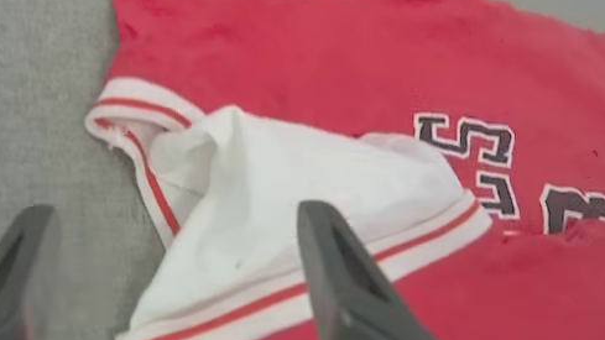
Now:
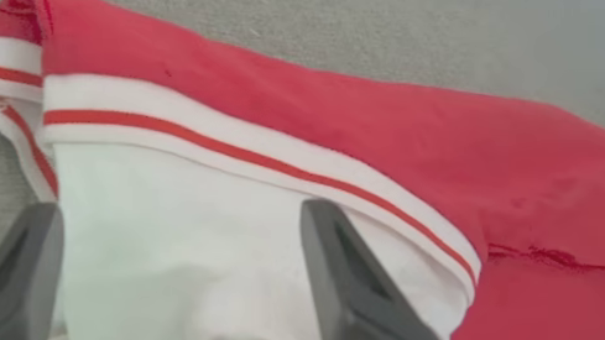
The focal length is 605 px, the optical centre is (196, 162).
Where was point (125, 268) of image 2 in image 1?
[212, 270]
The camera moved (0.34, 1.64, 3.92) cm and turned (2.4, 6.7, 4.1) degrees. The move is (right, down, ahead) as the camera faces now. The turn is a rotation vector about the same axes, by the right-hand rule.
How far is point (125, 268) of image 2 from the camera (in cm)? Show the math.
Same point in image 1: (212, 270)
Lens distortion: small
Corrected for the turn = (212, 270) rotated by (-2.4, -6.7, -4.1) degrees = (150, 298)
Shift in y = 298 − 268 = 30 px
Pixels from centre = 298 − 162 = 136 px
Depth = (focal length × move down − pixels from centre × move ahead) / shift = (605 × 1.64 − 136 × 3.92) / 30 = (992.2 − 533.12) / 30 = 459.08 / 30 = 15.3 cm
